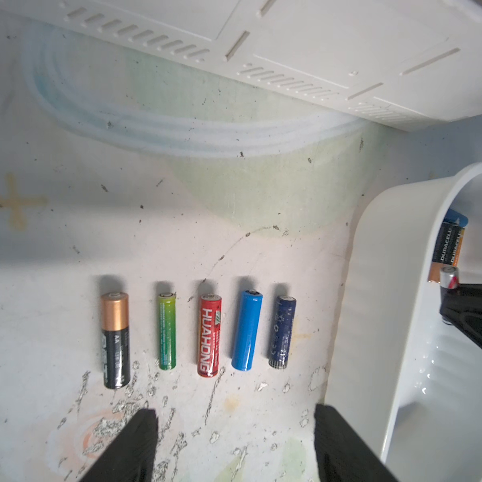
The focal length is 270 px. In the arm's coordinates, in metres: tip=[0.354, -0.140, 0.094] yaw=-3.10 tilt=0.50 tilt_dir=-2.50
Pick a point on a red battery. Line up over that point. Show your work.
Red battery: at (209, 318)
Going straight down, the gripper lands at: (182, 317)
Offset right in the picture ≈ 0.013 m
Offset up in the picture ≈ 0.001 m
Picture right, in the arm's axes = (cos(yaw), sin(yaw)) = (cos(-3.10), sin(-3.10)) = (-0.999, -0.042)
Picture up, in the arm's axes = (-sin(yaw), cos(yaw)) = (0.042, -0.999)
Move = offset right × picture right + offset up × picture up = 0.013 × (-0.999, -0.042) + 0.001 × (0.042, -0.999) = (-0.013, -0.002) m
Goal = tip + move = (0.354, -0.140) + (-0.013, -0.002) = (0.341, -0.142) m
Distance to move = √((-0.013)² + (-0.002)²) = 0.013 m
Lined up before moving (within 0.02 m)? 0.013 < 0.02, so yes
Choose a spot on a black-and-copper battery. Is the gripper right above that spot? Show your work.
Black-and-copper battery: at (116, 355)
Going straight down, the gripper lands at: (182, 317)
Offset right in the picture ≈ -0.039 m
Offset up in the picture ≈ -0.008 m
Picture right, in the arm's axes = (cos(yaw), sin(yaw)) = (cos(-3.10), sin(-3.10)) = (-0.999, -0.042)
Picture up, in the arm's axes = (-sin(yaw), cos(yaw)) = (0.042, -0.999)
Move = offset right × picture right + offset up × picture up = -0.039 × (-0.999, -0.042) + (-0.008) × (0.042, -0.999) = (0.039, 0.010) m
Goal = tip + move = (0.354, -0.140) + (0.039, 0.010) = (0.393, -0.130) m
Distance to move = √(0.039² + 0.010²) = 0.040 m
Lined up (within 0.02 m)? 0.040 ≥ 0.02, so no
